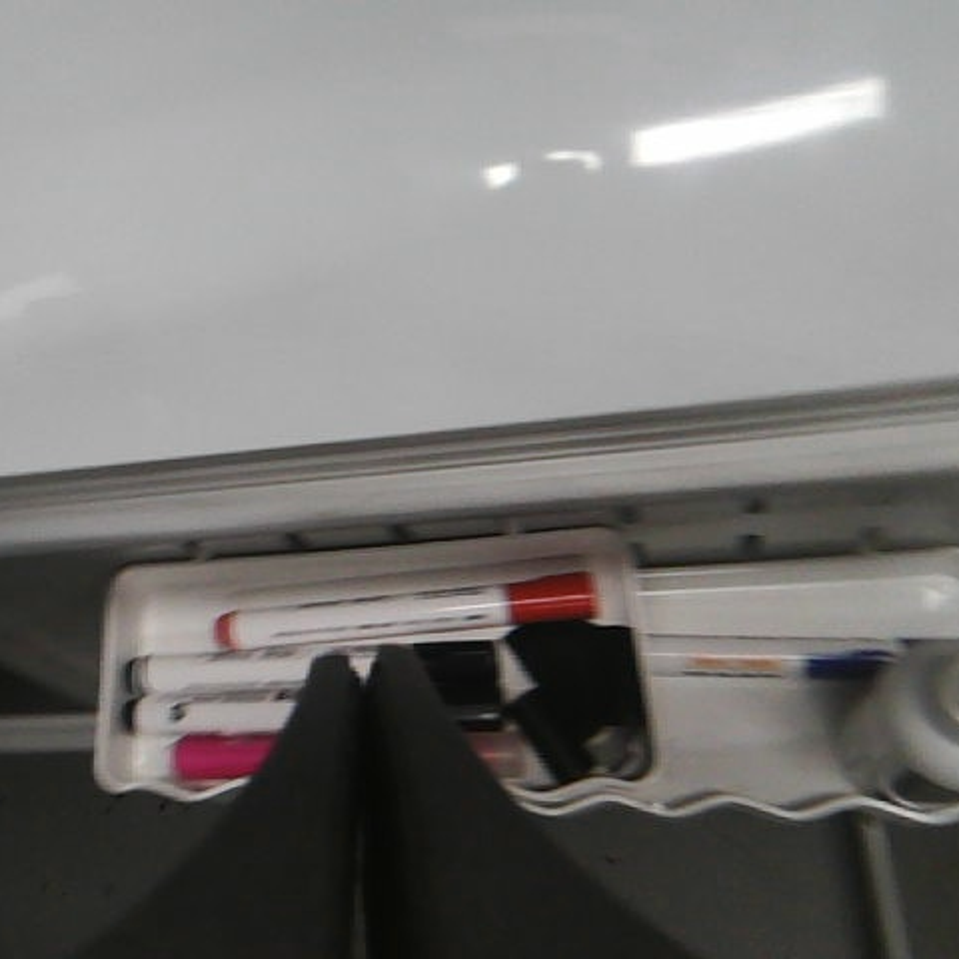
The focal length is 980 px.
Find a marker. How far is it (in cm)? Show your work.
Location: (554, 598)
Opposite edges: (214, 631), (594, 594)
Apparent size = √((594 − 214)² + (631 − 594)²) = 382 px
Actual size ≈ 14.3 cm
Depth = focal length × actual size / apparent size = 980 × 14.3 / 382 = 36.7 cm
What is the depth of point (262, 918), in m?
0.07
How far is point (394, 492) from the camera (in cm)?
21.3
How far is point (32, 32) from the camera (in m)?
0.19
